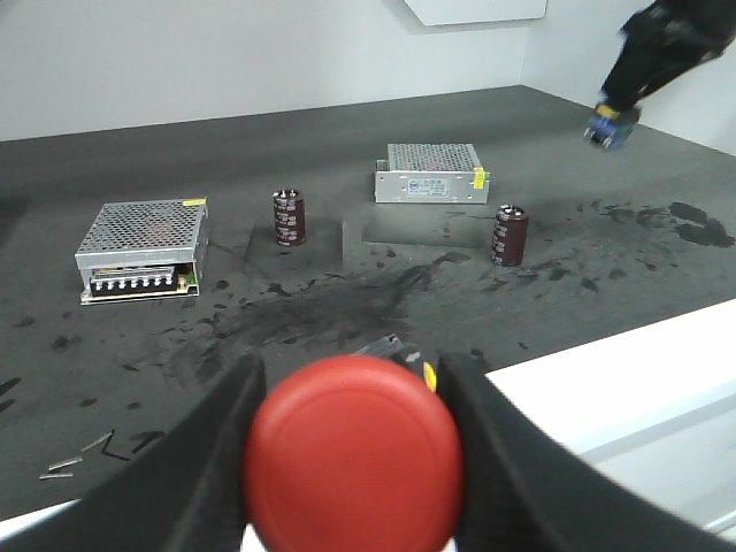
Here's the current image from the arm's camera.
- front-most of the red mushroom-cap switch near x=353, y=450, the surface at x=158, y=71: the red mushroom-cap switch near x=353, y=450
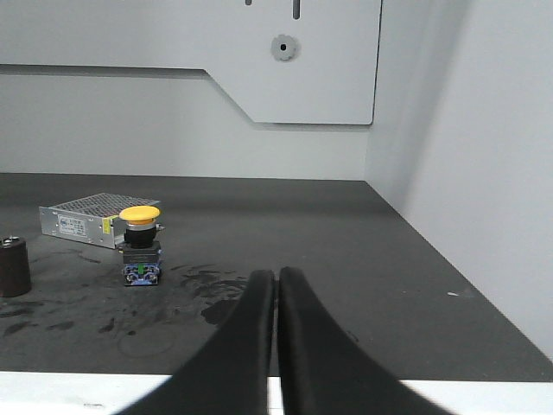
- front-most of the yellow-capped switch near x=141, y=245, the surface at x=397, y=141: the yellow-capped switch near x=141, y=245
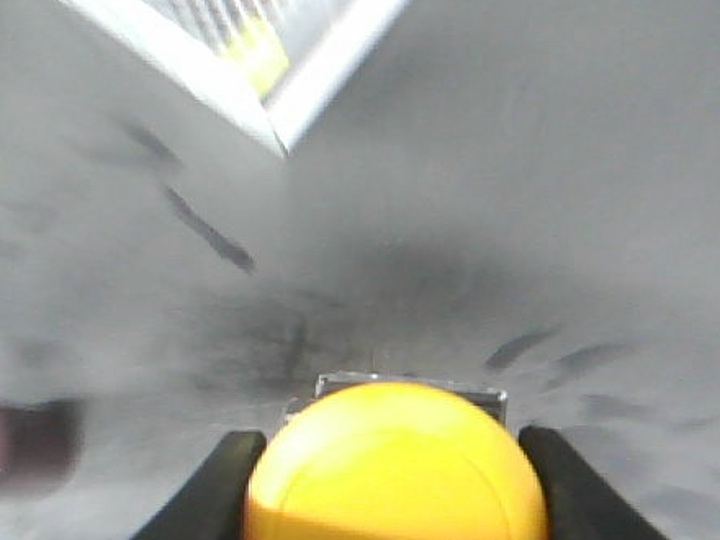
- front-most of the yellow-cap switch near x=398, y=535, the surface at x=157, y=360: the yellow-cap switch near x=398, y=535
